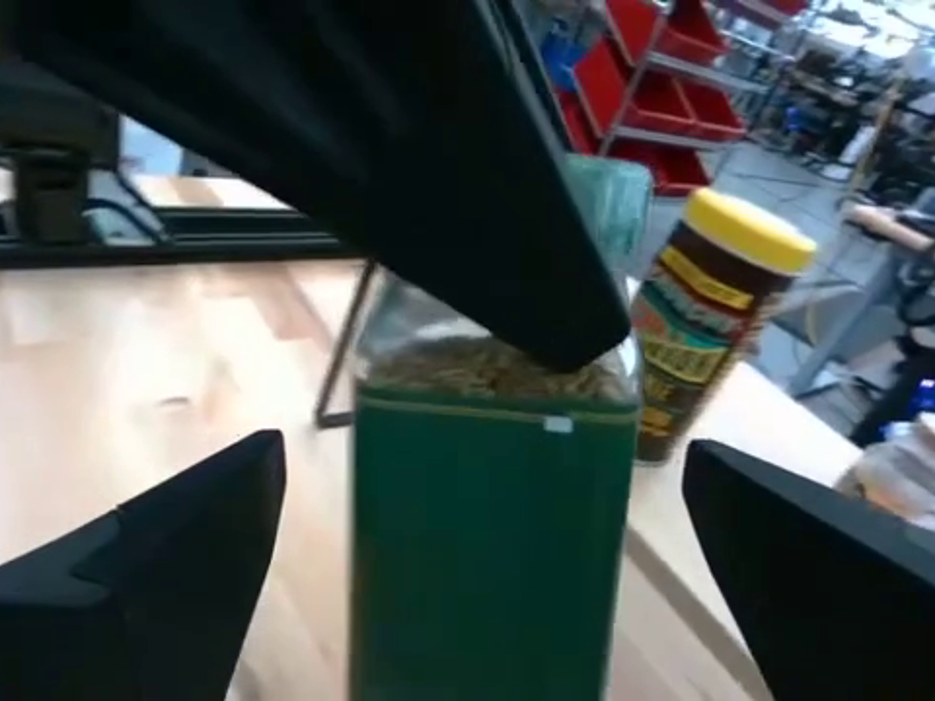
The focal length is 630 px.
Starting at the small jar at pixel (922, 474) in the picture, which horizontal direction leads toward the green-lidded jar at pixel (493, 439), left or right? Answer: Left
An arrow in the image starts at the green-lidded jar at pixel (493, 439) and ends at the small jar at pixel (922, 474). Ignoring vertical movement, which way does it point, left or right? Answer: Right
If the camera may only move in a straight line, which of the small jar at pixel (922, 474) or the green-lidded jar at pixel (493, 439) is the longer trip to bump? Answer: The small jar
